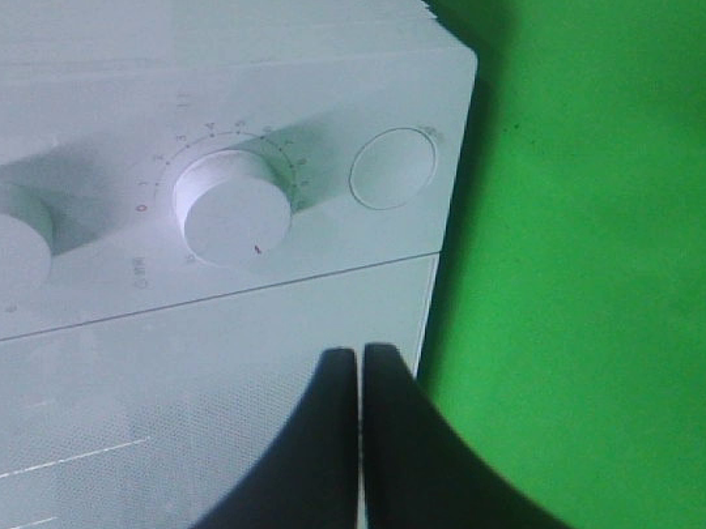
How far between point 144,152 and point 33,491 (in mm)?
179

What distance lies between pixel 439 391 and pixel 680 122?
188 mm

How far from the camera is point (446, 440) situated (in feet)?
0.294

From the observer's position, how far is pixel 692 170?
173mm

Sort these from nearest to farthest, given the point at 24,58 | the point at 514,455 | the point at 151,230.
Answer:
the point at 24,58, the point at 151,230, the point at 514,455

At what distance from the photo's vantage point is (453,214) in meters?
0.291

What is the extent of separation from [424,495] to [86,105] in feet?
0.519

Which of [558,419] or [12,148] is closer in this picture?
[12,148]

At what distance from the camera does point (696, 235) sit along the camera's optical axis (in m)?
0.175

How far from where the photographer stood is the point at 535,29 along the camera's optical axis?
222 mm

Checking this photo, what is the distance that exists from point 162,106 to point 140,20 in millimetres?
36

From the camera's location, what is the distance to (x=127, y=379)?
0.888 ft

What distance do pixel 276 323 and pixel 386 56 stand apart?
121 mm

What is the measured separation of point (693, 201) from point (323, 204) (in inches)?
4.72

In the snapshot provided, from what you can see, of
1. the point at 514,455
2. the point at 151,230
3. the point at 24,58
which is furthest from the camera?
the point at 514,455

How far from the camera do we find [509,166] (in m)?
0.247

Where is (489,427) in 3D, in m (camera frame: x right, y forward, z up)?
(0.059, 0.288, -0.070)

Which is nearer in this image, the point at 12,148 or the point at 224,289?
the point at 12,148

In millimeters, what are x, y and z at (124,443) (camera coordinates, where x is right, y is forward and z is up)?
(-101, 296, -79)

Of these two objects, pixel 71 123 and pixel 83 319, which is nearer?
pixel 71 123

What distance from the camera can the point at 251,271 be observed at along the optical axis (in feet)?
0.820

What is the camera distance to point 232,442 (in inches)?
12.59

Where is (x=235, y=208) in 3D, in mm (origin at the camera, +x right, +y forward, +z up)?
(-37, 208, 18)
